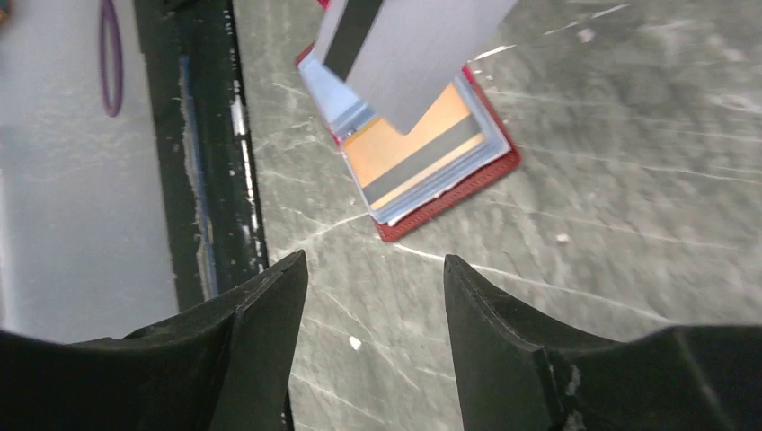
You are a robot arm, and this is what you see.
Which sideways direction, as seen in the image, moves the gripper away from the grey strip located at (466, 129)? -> left
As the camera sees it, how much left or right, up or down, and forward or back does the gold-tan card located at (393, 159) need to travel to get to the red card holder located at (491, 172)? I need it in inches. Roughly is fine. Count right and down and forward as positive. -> (+2, +0, -1)
